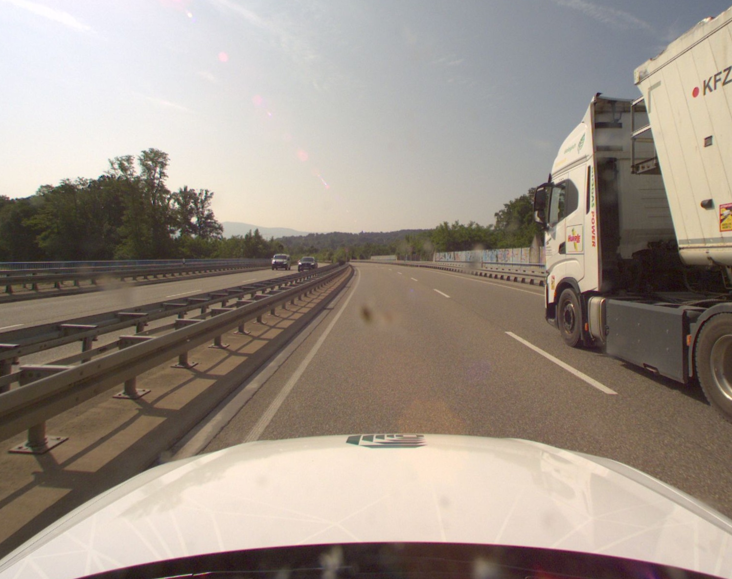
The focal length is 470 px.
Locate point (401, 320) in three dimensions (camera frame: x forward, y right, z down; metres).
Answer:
(11.39, 0.88, 0.71)

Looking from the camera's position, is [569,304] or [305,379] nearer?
[305,379]

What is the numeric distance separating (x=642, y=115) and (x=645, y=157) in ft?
2.02

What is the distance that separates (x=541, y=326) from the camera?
10071 mm

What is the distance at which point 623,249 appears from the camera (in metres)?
6.09

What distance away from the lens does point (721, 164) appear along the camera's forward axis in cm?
420

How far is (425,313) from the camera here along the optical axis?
504 inches

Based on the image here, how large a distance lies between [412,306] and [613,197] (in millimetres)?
8634

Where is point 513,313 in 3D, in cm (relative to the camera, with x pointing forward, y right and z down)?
(1249, 391, 60)

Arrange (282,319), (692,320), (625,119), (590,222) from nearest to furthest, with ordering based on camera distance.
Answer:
(692,320), (625,119), (590,222), (282,319)

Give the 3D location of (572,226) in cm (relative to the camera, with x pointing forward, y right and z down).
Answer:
(764, 341, -102)

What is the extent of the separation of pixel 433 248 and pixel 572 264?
63154mm

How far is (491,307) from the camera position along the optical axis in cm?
1401

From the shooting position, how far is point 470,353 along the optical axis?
7504 millimetres

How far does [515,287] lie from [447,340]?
14.8 m

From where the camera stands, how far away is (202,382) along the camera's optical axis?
5.67 metres

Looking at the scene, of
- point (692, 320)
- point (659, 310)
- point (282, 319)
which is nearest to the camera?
point (692, 320)

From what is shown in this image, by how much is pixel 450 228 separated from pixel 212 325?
65224mm

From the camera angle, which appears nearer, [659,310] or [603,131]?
[659,310]

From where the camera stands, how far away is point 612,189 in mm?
6337

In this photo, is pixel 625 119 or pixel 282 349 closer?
pixel 625 119

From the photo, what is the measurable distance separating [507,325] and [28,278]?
58.9 feet

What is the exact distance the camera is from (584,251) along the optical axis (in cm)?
726
